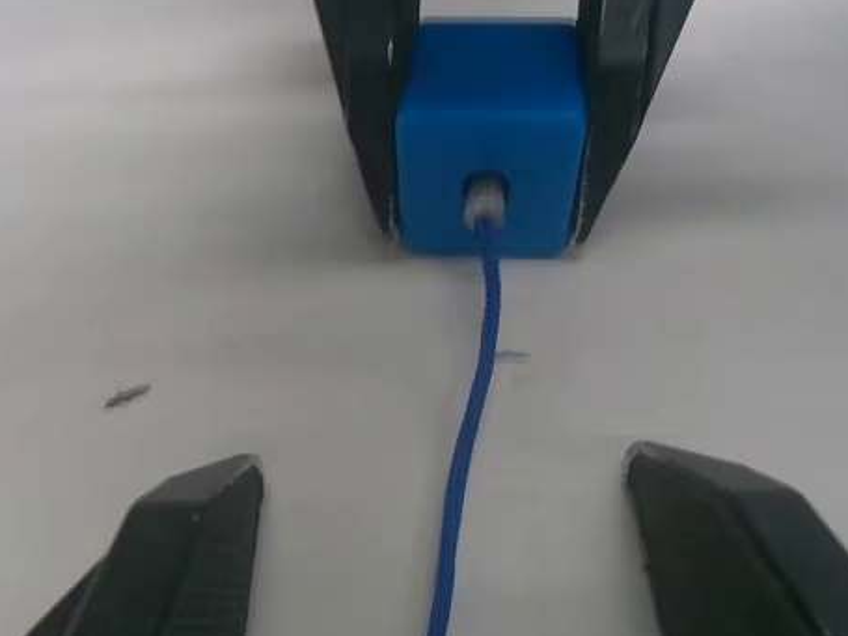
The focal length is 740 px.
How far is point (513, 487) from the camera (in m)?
0.100
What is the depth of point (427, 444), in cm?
10.8
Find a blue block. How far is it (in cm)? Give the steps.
Pixel: (491, 101)
Opposite edges: (397, 138), (584, 138)
Size in the image = 584 - 397 = 187 px
Real size ≈ 2.7 cm
Depth = focal length × real size / size in the image = 740 × 2.7 / 187 = 10.7 cm
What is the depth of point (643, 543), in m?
0.093
